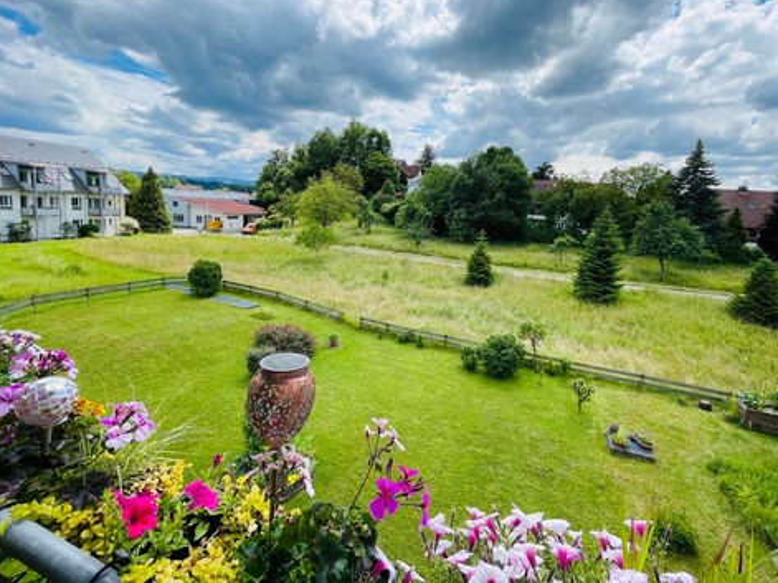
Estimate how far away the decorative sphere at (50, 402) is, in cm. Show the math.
Endpoints: (15, 401), (77, 401)
True span ≈ 32.8 cm
Span in the image = 77 - 15 = 62 px
Focal length ≈ 370 px
Distance = focal length * true span / span in the image = 370 * 32.8 / 62 = 195.7 cm
